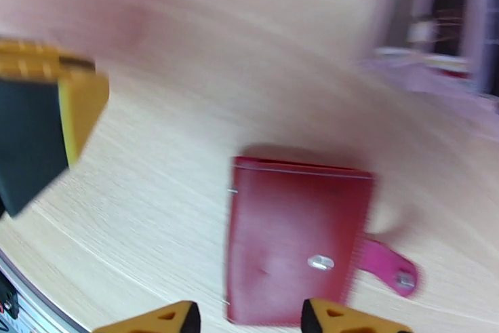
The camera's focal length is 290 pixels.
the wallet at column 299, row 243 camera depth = 6 in
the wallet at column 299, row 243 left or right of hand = Right
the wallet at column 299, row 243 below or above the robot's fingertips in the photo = Above
